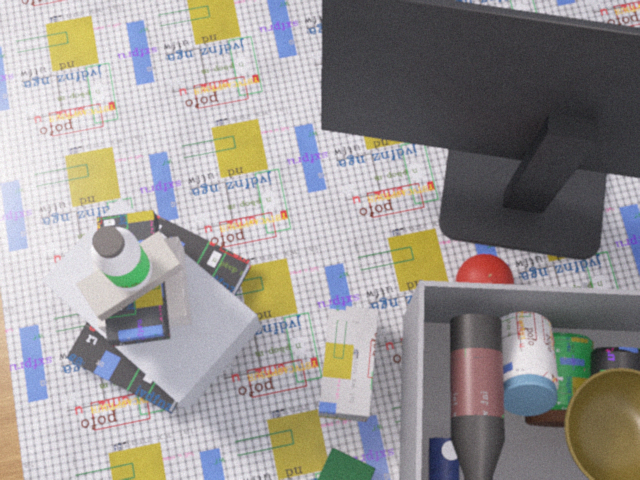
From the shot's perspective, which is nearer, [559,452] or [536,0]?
[559,452]

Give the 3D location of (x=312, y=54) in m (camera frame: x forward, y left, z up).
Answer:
(1.394, 0.011, 0.266)

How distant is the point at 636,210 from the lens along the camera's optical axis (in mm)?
1333

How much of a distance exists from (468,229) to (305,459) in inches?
14.75

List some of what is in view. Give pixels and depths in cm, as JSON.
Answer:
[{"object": "bottle", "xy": [121, 258], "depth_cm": 96.6}, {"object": "jar", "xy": [528, 364], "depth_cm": 110.6}]

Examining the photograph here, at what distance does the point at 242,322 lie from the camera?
1173 millimetres

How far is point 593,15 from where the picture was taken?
1.41 m

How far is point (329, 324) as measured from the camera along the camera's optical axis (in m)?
1.21

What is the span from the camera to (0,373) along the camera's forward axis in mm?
2105

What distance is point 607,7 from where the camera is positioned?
1.42 meters

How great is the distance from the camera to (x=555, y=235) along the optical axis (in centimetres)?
131.3

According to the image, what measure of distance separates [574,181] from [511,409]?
36.7 centimetres

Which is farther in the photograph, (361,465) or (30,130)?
(30,130)

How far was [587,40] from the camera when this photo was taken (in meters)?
0.91

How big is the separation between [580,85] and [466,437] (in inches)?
15.53

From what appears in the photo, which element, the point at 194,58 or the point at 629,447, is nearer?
the point at 629,447

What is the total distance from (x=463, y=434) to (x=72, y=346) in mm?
517

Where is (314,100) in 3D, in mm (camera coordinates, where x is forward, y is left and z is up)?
(1375, 8, 197)
